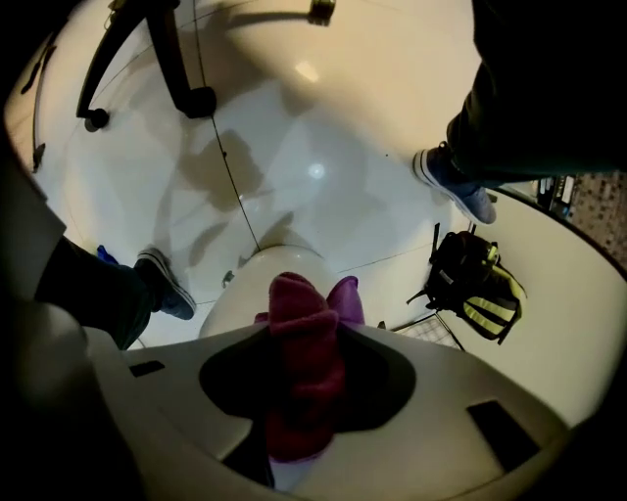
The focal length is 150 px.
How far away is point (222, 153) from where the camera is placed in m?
0.250

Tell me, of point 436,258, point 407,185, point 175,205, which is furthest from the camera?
point 436,258

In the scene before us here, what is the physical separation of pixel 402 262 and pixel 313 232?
37.6 centimetres

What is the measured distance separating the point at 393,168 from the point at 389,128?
9.9 centimetres

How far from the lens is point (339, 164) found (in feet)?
0.991

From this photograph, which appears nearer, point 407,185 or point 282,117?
point 282,117

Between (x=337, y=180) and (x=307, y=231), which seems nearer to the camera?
(x=337, y=180)

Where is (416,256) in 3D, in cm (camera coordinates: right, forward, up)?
(42.1, 50.7, -3.2)

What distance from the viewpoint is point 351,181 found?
326 mm

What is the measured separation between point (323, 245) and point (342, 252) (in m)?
0.067

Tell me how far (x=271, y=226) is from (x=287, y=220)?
0.041 m

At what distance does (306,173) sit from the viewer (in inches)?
11.93

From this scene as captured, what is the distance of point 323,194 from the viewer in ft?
1.093

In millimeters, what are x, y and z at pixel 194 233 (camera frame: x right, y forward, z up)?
(-297, 326, 40)

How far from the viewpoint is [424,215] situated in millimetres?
412

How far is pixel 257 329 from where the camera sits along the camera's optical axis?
78mm

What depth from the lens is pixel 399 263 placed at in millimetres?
506
